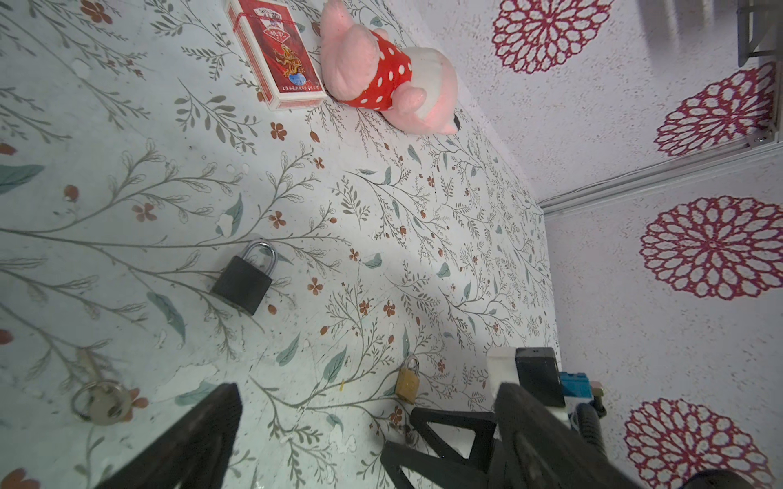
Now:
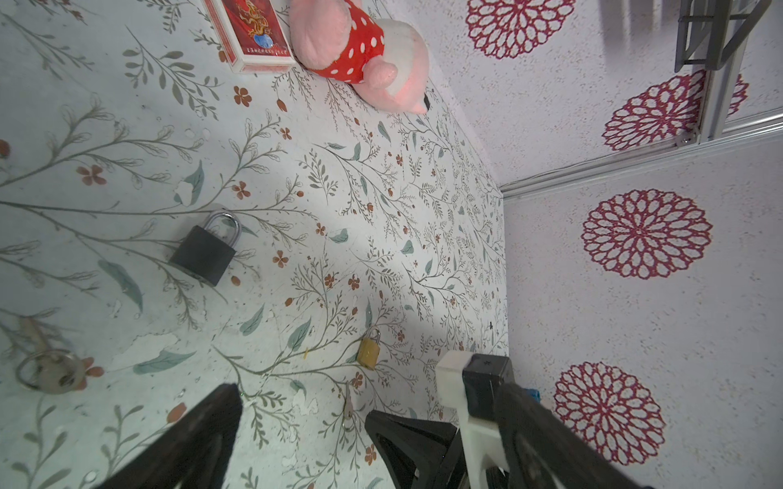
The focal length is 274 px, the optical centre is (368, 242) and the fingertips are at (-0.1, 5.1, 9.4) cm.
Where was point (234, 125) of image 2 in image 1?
[271, 158]
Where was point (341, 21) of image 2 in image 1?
[370, 53]
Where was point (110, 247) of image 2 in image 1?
[158, 279]
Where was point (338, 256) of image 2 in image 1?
[372, 282]
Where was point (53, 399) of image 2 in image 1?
[101, 430]
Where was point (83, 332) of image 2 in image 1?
[131, 362]
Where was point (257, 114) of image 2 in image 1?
[292, 147]
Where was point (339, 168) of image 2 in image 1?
[371, 193]
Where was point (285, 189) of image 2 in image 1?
[318, 216]
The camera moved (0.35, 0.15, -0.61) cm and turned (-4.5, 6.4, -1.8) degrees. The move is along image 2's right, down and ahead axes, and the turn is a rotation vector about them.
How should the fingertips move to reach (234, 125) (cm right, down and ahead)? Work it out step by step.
Match in image 1: (271, 158)
Lens distortion: small
With the camera's turn undone = (271, 158) rotated by (4.5, -6.4, 1.8) degrees = (235, 125)
Parallax in x = 235 - 234 = 1 px, too small to triangulate
Depth ≈ 22.9 cm
Right of the camera ≈ -11.1 cm
Down from the camera ≈ -9.1 cm
From the fingertips = (right, down, depth) - fingertips = (-11.1, -9.1, 22.9) - (-0.1, 5.1, 9.4) = (-11.0, -14.2, 13.5) cm
Between the fingers? no
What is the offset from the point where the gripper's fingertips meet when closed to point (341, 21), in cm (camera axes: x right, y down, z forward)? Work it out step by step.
Match in image 1: (370, 53)
Lens distortion: small
With the camera's turn undone = (370, 53) rotated by (4.5, -6.4, 1.8) degrees = (345, 18)
Parallax in x = 345 - 341 = 4 px, too small to triangulate
Depth ≈ 23.5 cm
Right of the camera ≈ -2.3 cm
Down from the camera ≈ -17.8 cm
From the fingertips = (right, down, depth) - fingertips = (-2.3, -17.8, 23.5) - (-0.1, 5.1, 9.4) = (-2.2, -22.9, 14.1) cm
Between the fingers? no
